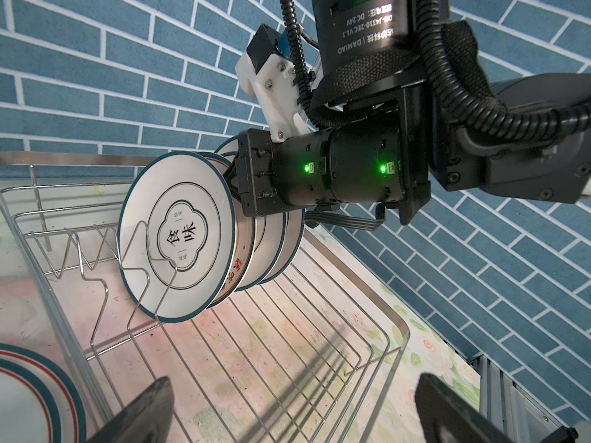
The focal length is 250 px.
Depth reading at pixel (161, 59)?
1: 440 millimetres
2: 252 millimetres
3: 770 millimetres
1
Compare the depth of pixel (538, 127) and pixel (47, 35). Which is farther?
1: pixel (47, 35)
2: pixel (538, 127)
1
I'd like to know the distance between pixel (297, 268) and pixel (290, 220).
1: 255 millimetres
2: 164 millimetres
2
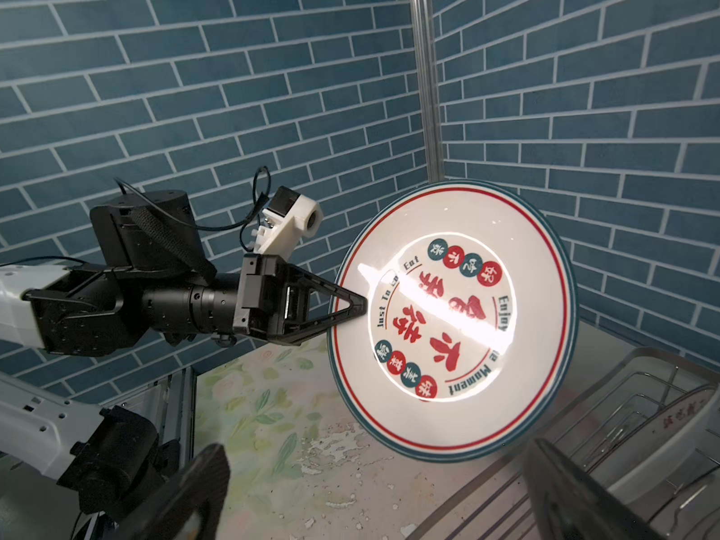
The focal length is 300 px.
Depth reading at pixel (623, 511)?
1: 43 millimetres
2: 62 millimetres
2
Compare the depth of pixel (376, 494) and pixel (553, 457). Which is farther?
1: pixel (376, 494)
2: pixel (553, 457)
1
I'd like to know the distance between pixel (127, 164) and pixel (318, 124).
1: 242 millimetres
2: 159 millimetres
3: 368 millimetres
3
